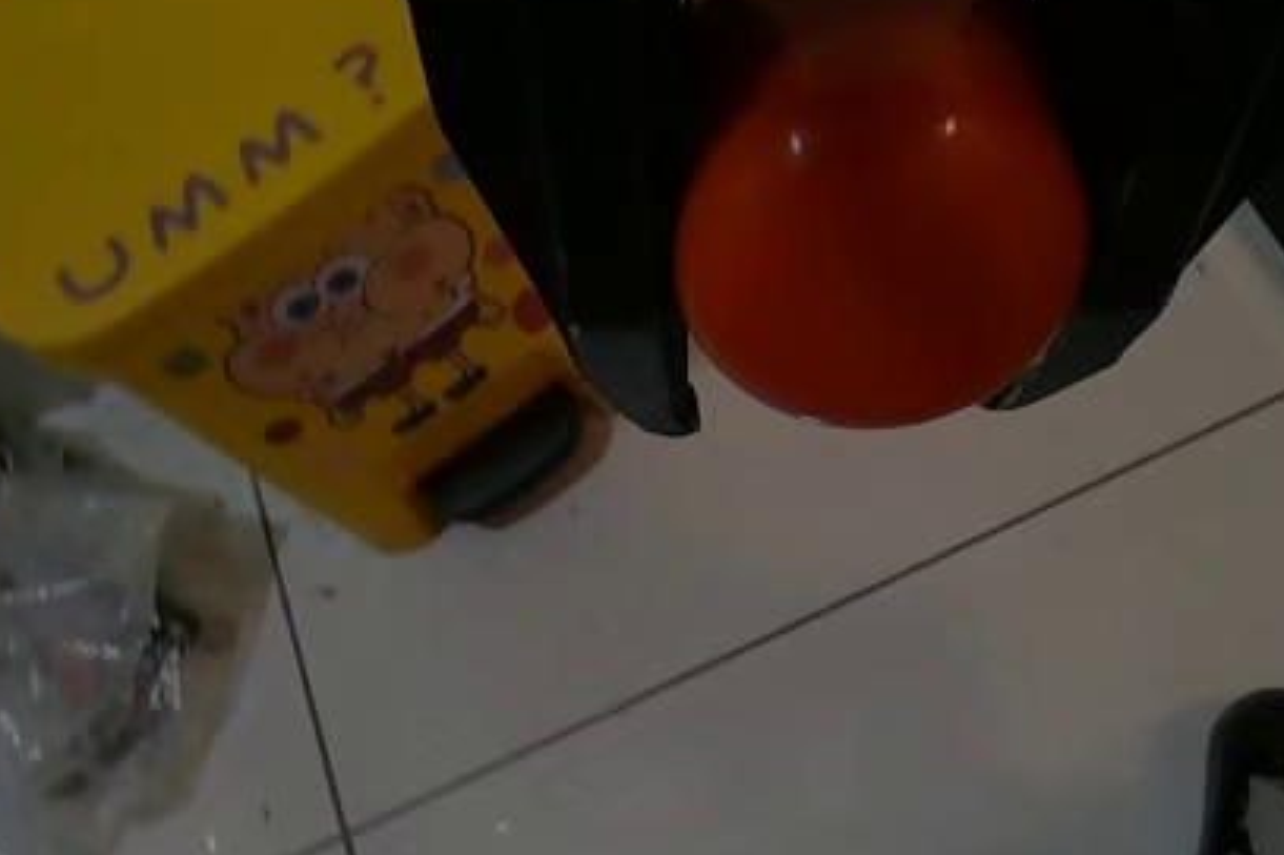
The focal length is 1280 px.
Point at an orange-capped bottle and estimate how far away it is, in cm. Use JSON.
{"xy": [884, 228], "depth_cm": 7.1}
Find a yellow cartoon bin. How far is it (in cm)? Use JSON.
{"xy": [184, 178], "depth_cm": 36.3}
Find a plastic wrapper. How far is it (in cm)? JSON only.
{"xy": [70, 597], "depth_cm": 54.6}
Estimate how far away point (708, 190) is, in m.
0.07
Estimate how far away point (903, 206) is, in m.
0.07
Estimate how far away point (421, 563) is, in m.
0.63
